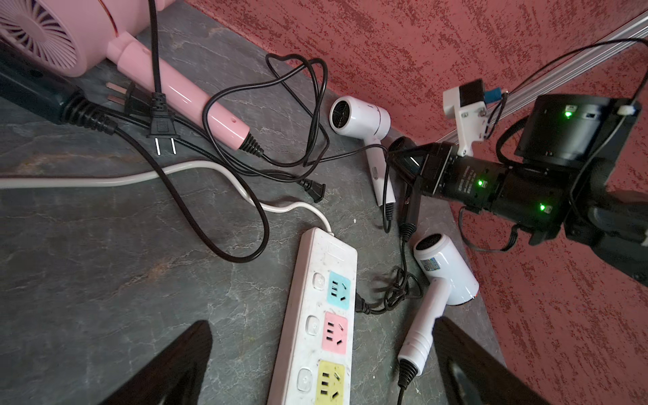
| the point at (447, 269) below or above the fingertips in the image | above |
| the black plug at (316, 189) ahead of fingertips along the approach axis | 23.9 cm |
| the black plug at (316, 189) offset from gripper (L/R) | 0.8 cm left |
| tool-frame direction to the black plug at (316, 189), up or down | down |
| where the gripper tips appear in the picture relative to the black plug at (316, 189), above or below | below |
